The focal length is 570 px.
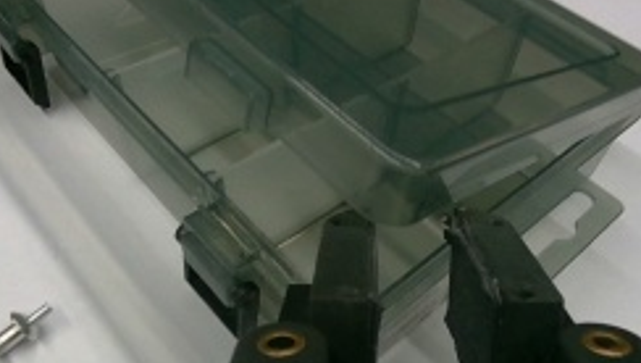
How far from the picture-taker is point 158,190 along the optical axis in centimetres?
17.1

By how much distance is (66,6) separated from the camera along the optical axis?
19.4 centimetres

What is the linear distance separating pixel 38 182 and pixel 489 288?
16.1 centimetres

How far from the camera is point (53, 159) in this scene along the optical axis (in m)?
0.196

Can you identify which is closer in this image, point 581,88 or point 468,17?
point 581,88

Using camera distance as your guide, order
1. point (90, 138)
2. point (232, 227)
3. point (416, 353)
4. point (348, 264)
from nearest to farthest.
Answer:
point (348, 264) < point (232, 227) < point (416, 353) < point (90, 138)

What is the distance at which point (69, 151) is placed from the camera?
19.9cm

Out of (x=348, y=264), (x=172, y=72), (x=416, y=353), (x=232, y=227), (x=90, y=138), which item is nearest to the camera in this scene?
(x=348, y=264)

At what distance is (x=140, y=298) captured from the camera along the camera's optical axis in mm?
161

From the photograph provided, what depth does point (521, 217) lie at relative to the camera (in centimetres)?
13.4

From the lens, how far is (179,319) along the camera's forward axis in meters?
0.158

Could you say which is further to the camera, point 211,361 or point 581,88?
point 581,88

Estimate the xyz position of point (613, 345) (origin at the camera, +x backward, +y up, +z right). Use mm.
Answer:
(-66, -20, 36)

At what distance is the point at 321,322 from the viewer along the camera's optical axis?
74 mm

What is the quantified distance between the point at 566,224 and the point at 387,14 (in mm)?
110

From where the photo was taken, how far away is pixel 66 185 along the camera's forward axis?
189 millimetres

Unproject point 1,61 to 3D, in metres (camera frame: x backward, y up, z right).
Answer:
(-0.230, 0.045, -0.121)

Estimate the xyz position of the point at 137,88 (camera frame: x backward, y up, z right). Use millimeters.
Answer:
(-166, 26, -51)

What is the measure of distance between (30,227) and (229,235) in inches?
3.14

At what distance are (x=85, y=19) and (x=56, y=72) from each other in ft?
0.077

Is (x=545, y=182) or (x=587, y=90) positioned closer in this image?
(x=545, y=182)

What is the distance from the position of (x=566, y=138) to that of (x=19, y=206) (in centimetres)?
16.2
